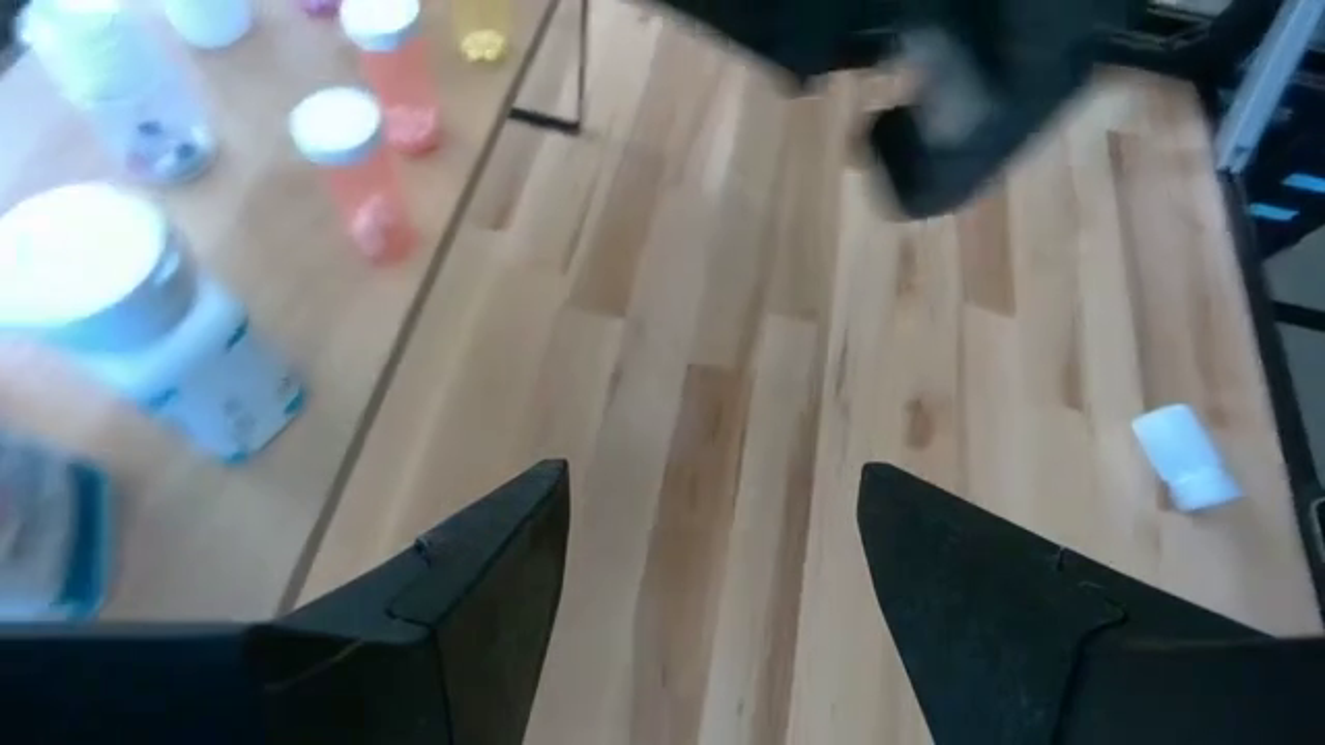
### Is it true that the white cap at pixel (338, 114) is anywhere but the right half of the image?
Yes

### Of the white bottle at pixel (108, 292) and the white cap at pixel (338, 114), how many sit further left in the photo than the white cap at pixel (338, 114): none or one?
One

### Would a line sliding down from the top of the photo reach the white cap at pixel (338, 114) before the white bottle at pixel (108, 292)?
Yes

